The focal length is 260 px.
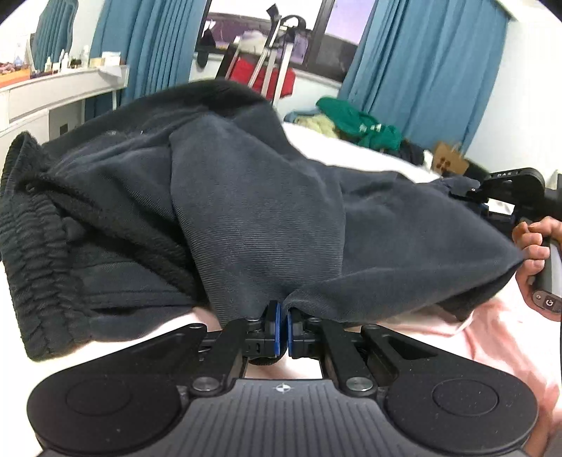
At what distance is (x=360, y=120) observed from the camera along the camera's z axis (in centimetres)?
166.7

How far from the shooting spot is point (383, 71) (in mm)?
1545

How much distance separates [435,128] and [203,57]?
6.444 feet

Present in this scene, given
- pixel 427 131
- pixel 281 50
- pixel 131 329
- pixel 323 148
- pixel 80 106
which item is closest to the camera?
pixel 131 329

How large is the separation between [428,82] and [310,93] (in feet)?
3.249

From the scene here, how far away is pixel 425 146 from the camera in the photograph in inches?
76.38

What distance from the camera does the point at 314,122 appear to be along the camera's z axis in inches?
63.29

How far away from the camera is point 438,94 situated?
1.640 meters

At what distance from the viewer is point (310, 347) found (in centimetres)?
10.2

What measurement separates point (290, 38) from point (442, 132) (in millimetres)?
1598

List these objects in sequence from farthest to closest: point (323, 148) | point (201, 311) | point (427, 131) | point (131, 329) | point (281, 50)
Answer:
1. point (427, 131)
2. point (281, 50)
3. point (323, 148)
4. point (201, 311)
5. point (131, 329)

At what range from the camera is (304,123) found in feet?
5.267

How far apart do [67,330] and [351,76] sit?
6.753 feet

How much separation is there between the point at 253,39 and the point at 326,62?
0.614 m

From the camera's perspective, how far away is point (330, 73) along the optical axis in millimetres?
1755

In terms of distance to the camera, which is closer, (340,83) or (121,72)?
(121,72)

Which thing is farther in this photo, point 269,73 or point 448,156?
point 448,156

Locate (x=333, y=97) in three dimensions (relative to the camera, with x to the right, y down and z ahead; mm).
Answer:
(378, -1124, 1748)

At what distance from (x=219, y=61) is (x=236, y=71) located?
0.519 meters

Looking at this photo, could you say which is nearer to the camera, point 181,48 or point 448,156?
point 181,48

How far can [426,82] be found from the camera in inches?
62.02

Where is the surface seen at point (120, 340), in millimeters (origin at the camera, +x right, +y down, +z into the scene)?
(-107, 62, 139)

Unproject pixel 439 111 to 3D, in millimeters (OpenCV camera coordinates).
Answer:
(1332, -1149, 1736)
